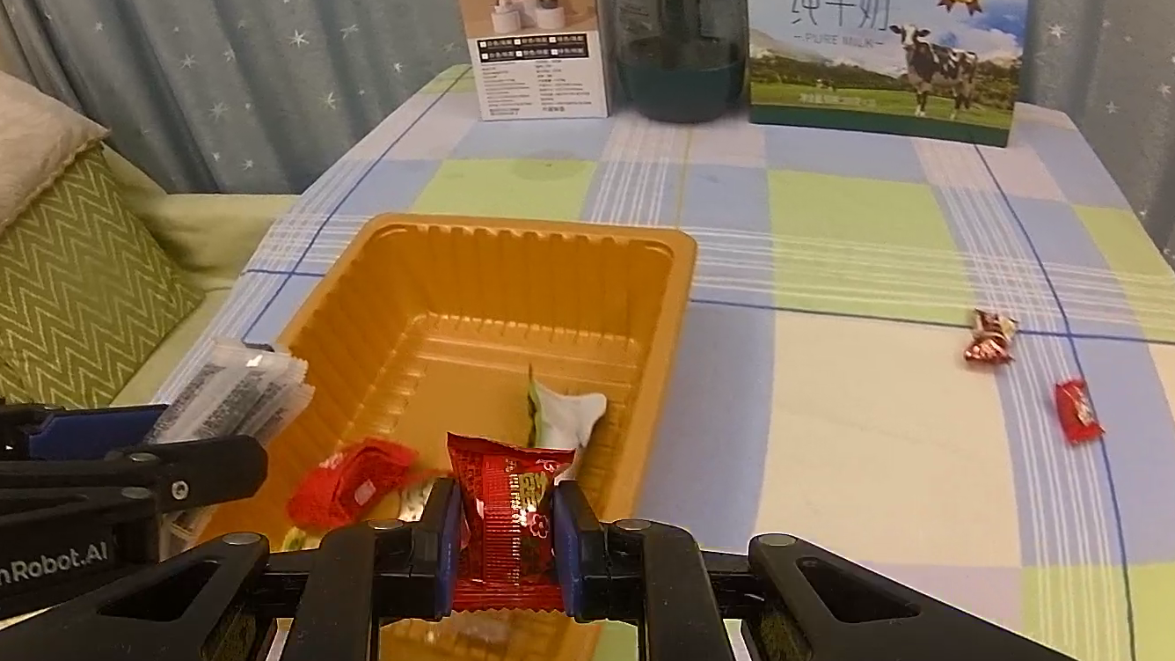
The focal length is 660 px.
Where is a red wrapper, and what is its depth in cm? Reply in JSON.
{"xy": [354, 479], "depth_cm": 33.2}
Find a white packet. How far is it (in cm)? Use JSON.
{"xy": [570, 417], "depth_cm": 33.7}
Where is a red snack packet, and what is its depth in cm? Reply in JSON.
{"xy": [513, 523], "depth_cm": 13.7}
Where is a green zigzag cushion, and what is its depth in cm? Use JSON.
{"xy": [60, 294], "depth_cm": 89.8}
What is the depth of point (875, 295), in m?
0.39
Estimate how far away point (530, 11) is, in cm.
57.1
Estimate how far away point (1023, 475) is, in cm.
27.0
